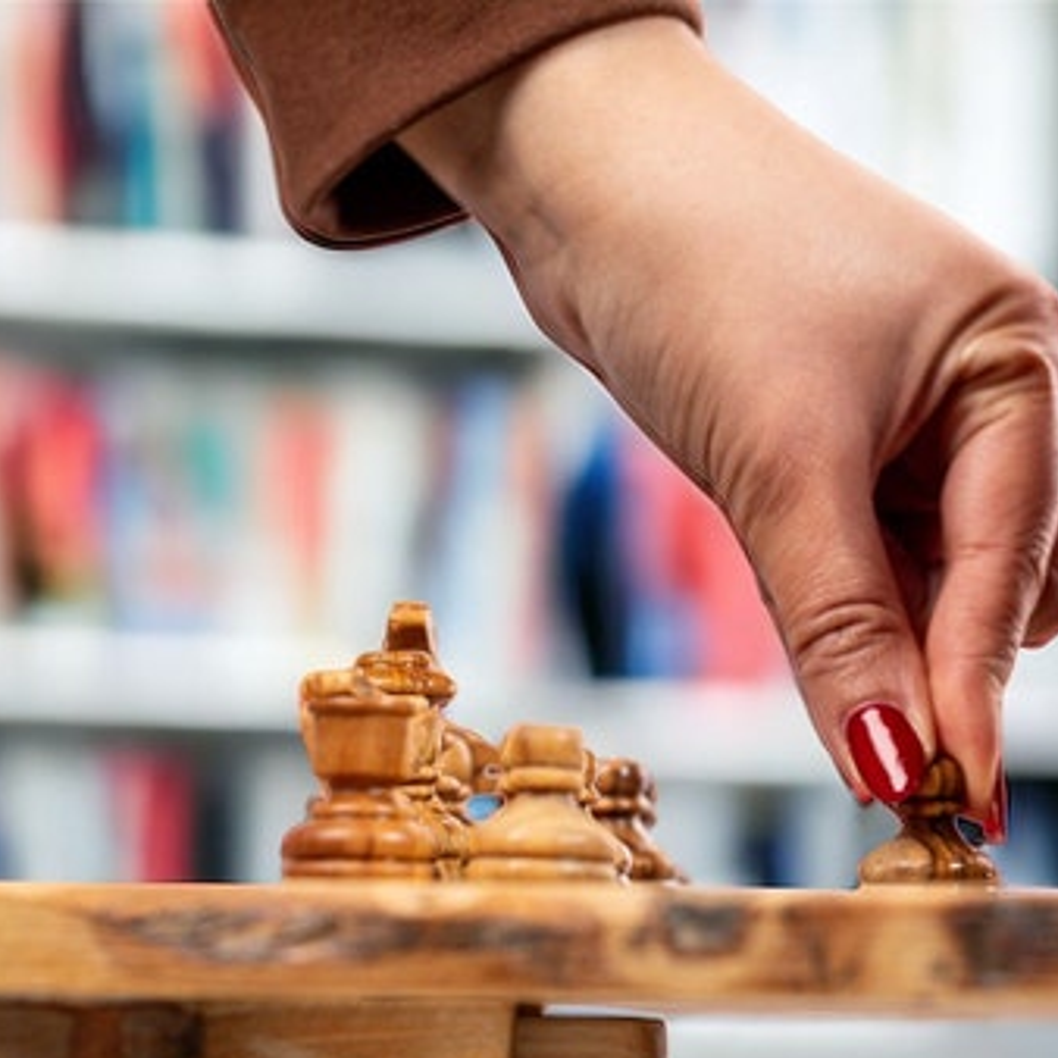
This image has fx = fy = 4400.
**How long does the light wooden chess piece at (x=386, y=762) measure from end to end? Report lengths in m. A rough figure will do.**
0.05 m

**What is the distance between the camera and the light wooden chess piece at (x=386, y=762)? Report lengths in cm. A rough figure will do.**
83 cm

